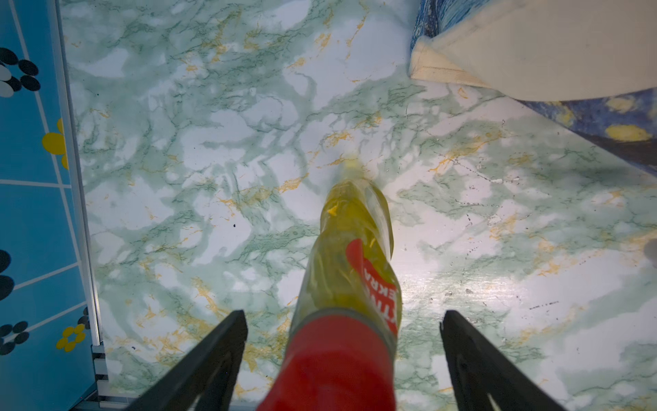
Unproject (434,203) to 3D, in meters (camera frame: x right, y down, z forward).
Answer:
(0.095, 0.009, 0.230)

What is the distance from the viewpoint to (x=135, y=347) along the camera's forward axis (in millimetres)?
284

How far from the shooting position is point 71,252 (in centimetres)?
28.1

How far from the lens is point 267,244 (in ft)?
0.82

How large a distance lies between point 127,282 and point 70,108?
199 mm

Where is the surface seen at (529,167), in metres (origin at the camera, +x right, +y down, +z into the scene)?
(0.180, -0.022, 0.218)

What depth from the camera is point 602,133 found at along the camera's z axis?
0.13 meters

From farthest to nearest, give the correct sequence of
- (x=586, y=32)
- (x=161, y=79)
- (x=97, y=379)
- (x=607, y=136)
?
1. (x=97, y=379)
2. (x=161, y=79)
3. (x=607, y=136)
4. (x=586, y=32)

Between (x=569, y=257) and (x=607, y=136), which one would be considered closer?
(x=607, y=136)

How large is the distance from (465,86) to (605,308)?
244mm

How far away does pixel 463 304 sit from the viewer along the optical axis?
0.24 m

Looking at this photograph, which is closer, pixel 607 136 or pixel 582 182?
pixel 607 136

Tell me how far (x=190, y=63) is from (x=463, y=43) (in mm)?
259

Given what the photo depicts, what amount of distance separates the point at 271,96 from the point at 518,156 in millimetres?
248

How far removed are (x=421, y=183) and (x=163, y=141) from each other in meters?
0.28

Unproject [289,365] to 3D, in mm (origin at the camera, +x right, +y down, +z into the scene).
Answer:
(-13, 43, 61)

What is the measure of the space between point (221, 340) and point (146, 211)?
0.864ft

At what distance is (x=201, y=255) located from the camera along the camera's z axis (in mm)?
261

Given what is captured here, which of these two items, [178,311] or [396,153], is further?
[178,311]

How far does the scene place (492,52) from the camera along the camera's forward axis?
136 millimetres

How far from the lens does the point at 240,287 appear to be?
0.26 meters

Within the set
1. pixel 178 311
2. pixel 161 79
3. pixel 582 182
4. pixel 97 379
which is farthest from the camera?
pixel 97 379

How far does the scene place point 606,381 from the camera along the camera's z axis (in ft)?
0.75
